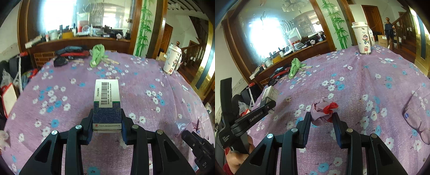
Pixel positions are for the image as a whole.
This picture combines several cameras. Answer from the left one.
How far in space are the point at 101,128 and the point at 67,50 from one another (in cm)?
44.0

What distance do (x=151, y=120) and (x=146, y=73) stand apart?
24.7 cm

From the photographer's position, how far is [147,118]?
185 millimetres

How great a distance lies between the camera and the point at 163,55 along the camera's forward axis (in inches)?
99.03

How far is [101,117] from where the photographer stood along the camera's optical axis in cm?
9.3

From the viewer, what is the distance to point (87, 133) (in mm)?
72

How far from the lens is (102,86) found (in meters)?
0.119

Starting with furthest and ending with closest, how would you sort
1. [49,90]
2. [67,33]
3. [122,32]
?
1. [122,32]
2. [67,33]
3. [49,90]

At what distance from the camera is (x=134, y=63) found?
0.432m

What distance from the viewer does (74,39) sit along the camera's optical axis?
0.540 m

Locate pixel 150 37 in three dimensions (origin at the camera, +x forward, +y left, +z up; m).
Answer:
(0.646, -0.454, 0.545)

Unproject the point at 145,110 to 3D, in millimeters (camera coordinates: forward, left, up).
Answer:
(202, -103, -58)

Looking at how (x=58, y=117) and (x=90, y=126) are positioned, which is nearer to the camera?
(x=90, y=126)

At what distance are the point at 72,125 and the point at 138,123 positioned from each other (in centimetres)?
14.9

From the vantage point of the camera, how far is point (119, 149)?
0.128 metres

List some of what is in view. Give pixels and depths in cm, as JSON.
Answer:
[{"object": "purple floral tabletop", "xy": [141, 86], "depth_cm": 27.9}, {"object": "blue-and-white medicine box", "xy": [107, 102], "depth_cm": 10.4}]

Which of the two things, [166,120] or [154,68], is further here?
[154,68]

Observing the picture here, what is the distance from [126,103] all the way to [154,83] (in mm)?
177
